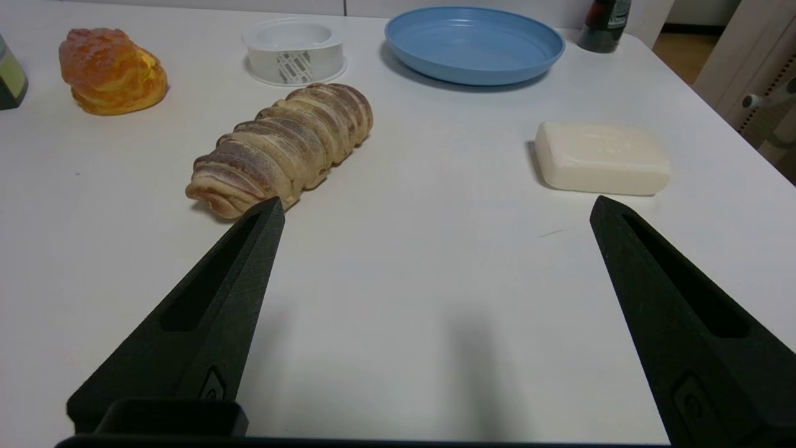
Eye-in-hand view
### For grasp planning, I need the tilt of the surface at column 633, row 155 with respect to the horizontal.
5 deg

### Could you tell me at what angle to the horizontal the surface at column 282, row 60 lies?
81 deg

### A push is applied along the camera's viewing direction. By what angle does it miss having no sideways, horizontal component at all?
46 deg

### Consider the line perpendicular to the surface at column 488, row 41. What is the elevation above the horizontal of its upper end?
81 deg

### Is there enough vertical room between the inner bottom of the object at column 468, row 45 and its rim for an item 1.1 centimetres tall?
yep

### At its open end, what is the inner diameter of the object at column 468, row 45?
18.4 centimetres

